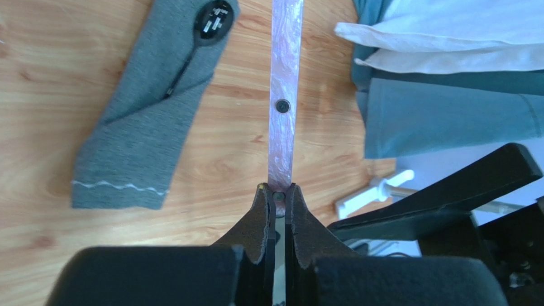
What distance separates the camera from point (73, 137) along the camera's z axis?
269mm

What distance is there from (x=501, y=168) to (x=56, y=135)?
33.1cm

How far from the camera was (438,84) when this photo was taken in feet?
1.41

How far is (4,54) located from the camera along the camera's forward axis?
0.23 meters

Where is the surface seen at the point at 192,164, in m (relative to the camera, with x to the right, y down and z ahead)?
(-0.096, 0.014, 0.357)

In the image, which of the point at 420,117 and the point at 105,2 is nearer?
the point at 105,2

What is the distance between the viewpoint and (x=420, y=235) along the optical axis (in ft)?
0.67

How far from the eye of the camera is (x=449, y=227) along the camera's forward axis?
193mm

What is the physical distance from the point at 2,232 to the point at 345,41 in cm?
55.5

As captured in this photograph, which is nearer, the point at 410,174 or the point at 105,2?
the point at 105,2

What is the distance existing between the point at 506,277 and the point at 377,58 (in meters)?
0.44

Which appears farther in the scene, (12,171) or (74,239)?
(74,239)

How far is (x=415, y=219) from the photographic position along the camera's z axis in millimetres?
176

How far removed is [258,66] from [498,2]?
1.635 ft

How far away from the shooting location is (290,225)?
0.304ft

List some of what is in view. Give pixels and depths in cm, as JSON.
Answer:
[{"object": "black spoon", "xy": [213, 20], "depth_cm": 31.3}, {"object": "silver knife", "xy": [287, 90], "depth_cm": 11.8}, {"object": "napkin", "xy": [145, 131], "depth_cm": 28.4}]

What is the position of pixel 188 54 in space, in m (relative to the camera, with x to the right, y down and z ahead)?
(-0.090, -0.105, 0.318)

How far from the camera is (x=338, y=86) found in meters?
0.56
